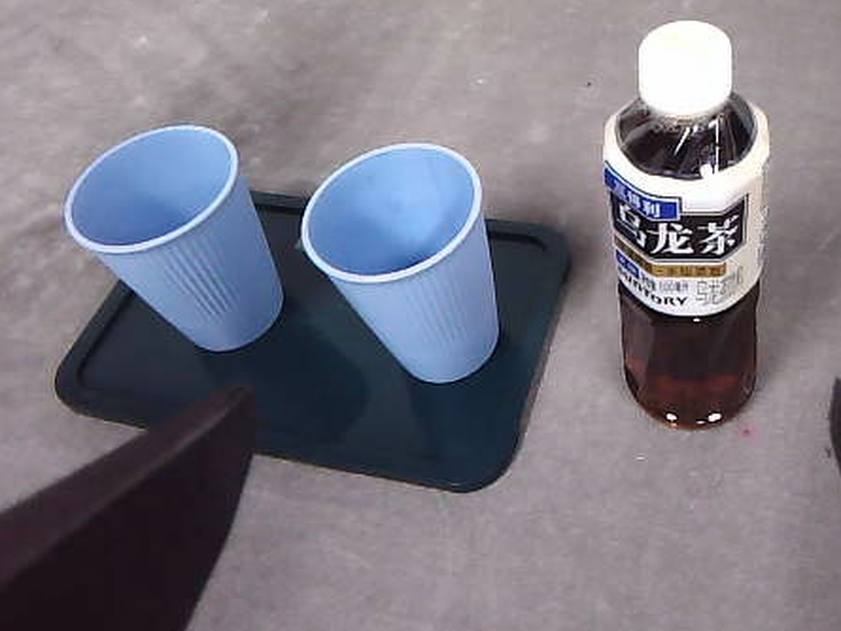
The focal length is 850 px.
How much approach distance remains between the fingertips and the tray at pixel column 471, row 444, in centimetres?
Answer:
23.7 centimetres.
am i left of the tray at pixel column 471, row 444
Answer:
No.
